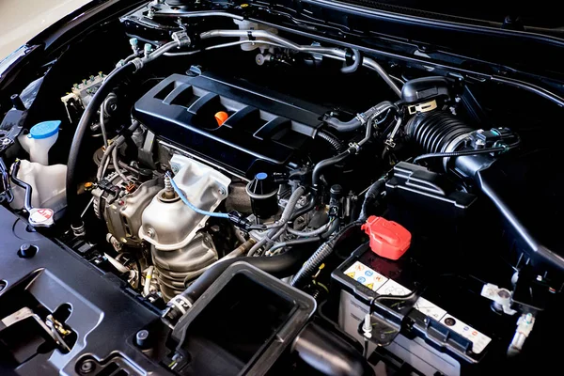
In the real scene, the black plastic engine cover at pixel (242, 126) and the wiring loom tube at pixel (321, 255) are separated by 1 foot, point to point.
